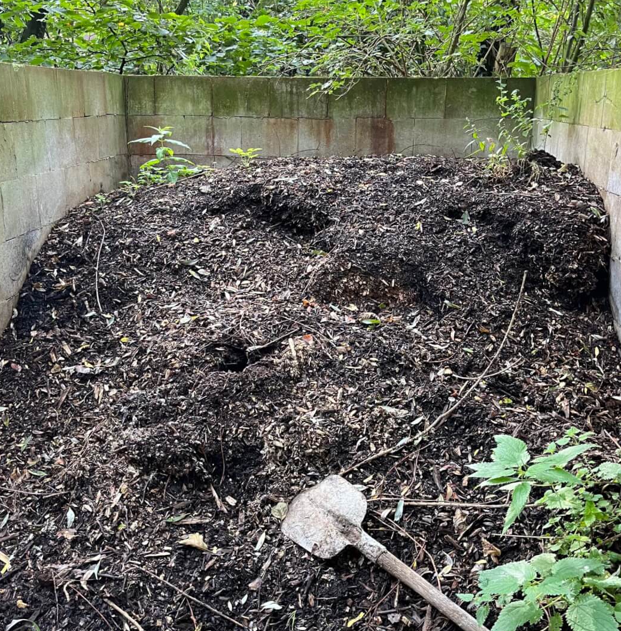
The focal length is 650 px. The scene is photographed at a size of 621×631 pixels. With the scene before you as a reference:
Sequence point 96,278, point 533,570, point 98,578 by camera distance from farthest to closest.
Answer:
1. point 96,278
2. point 98,578
3. point 533,570

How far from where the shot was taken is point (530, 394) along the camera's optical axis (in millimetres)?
2972

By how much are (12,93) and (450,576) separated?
10.7ft

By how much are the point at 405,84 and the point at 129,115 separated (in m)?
2.26

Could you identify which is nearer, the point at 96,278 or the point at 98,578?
the point at 98,578

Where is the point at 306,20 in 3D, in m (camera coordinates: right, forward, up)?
(-0.04, 6.10, 2.72)

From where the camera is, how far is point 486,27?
5.68 metres

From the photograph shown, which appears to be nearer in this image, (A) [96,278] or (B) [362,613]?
(B) [362,613]

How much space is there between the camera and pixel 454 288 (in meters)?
3.50

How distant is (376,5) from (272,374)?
3.95 metres

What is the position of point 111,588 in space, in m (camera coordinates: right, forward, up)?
(-0.73, 2.37, -0.99)

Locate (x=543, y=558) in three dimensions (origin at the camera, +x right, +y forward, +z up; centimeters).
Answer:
(74, 206, -77)

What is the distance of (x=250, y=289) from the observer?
11.9 feet

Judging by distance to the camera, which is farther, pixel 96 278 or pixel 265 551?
pixel 96 278

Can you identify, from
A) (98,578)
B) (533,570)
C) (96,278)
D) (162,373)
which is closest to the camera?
(533,570)

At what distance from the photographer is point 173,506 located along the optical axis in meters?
2.64

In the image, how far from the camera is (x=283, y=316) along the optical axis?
3324 millimetres

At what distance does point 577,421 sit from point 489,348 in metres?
0.56

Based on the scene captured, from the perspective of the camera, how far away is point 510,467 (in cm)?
215

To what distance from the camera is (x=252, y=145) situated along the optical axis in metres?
5.44

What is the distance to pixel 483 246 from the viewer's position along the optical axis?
146 inches

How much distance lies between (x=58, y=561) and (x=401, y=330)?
6.06 ft

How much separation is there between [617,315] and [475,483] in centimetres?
132
